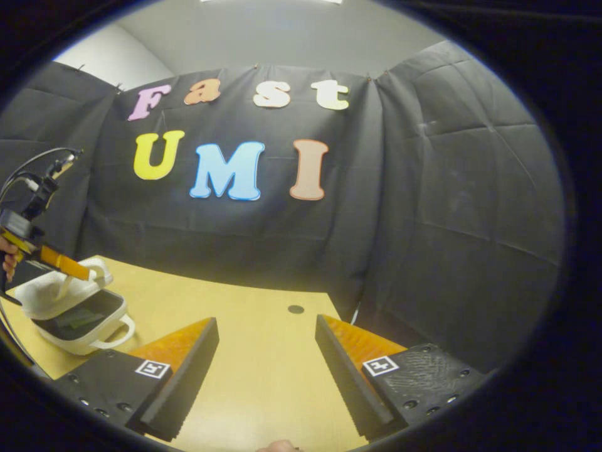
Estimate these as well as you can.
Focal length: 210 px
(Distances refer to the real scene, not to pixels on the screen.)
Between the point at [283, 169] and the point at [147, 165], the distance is 67.3 centimeters.
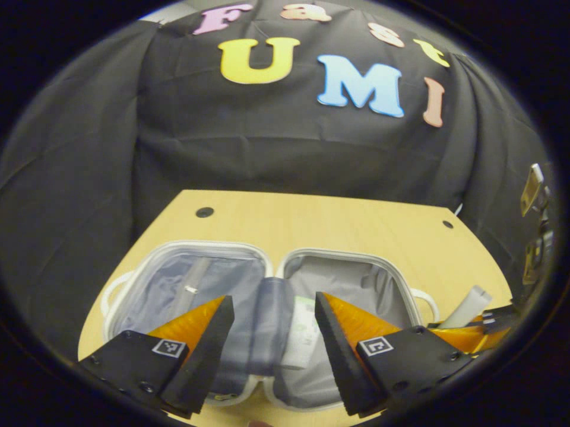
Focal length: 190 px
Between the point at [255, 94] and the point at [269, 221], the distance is 63.2 centimeters.
